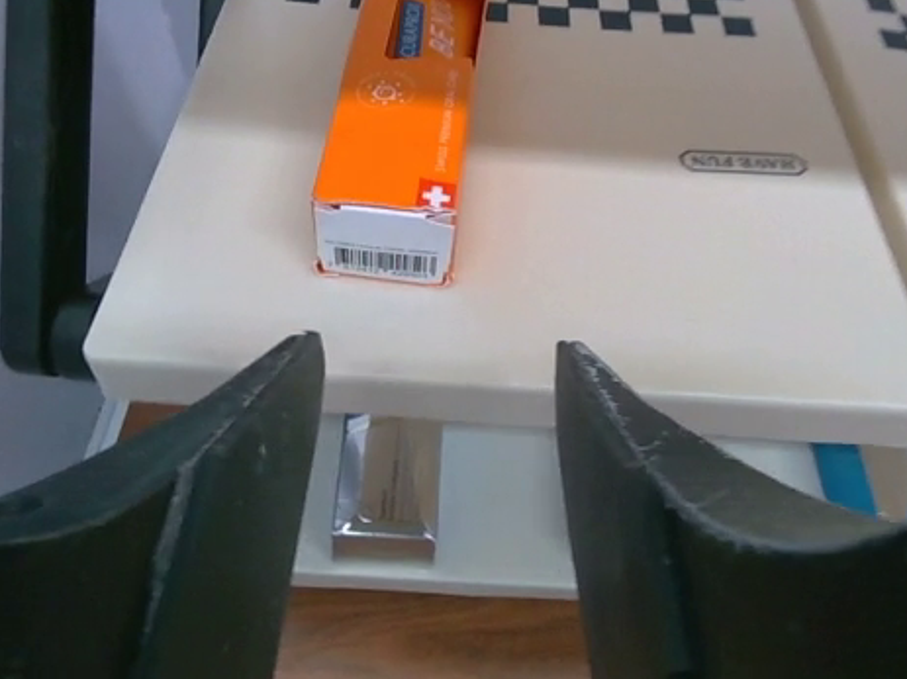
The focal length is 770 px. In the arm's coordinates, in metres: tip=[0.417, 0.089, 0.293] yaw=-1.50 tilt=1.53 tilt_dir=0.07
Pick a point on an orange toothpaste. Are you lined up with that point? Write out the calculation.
Orange toothpaste: pixel (404, 89)
Going straight down, the gripper lands at: (425, 652)
Gap right in the image ≈ -0.010 m
Gap up in the image ≈ 0.093 m
Image right, in the arm's axes = (cos(yaw), sin(yaw)) = (cos(-1.50), sin(-1.50)) = (0.071, -0.997)
Image up, in the arm's axes = (-sin(yaw), cos(yaw)) = (0.997, 0.071)
Move = gap right × image right + gap up × image up = -0.010 × (0.071, -0.997) + 0.093 × (0.997, 0.071) = (0.092, 0.017) m
Target = tip + move = (0.417, 0.089) + (0.092, 0.017) = (0.509, 0.106) m
Distance to move = √(0.092² + 0.017²) = 0.094 m
Lined up (within 0.02 m)? 0.094 ≥ 0.02, so no
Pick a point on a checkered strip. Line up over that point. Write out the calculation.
Checkered strip: pixel (623, 0)
Going straight down, the gripper lands at: (425, 652)
Gap right in the image ≈ 0.072 m
Gap up in the image ≈ 0.192 m
Image right, in the arm's axes = (cos(yaw), sin(yaw)) = (cos(-1.50), sin(-1.50)) = (0.071, -0.997)
Image up, in the arm's axes = (-sin(yaw), cos(yaw)) = (0.997, 0.071)
Move = gap right × image right + gap up × image up = 0.072 × (0.071, -0.997) + 0.192 × (0.997, 0.071) = (0.197, -0.058) m
Target = tip + move = (0.417, 0.089) + (0.197, -0.058) = (0.614, 0.031) m
Distance to move = √(0.197² + (-0.058)²) = 0.205 m
Lined up already (within 0.02 m)? 0.205 ≥ 0.02, so no
